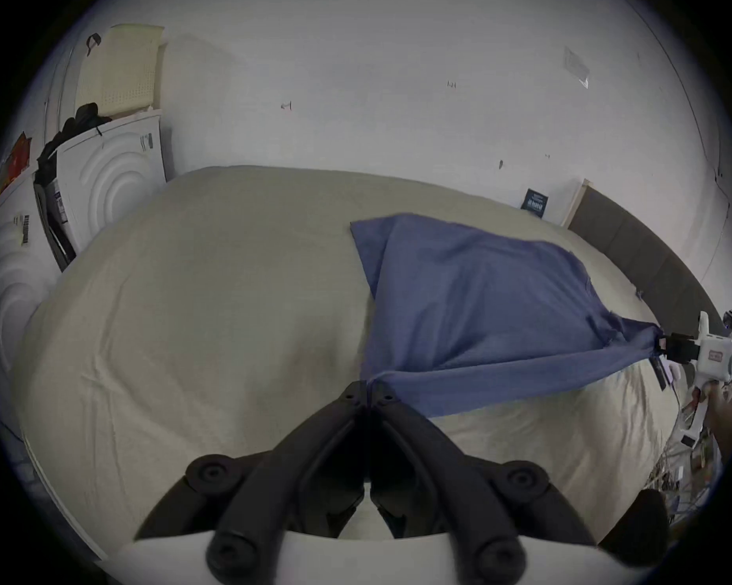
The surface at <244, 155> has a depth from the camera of 76.5 cm.
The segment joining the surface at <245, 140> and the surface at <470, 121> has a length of 96.4 cm.
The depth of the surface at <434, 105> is 65.9 cm.
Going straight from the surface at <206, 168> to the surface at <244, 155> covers 20.0 cm.
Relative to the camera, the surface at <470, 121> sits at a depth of 69.3 cm.
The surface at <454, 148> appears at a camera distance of 78.2 cm.
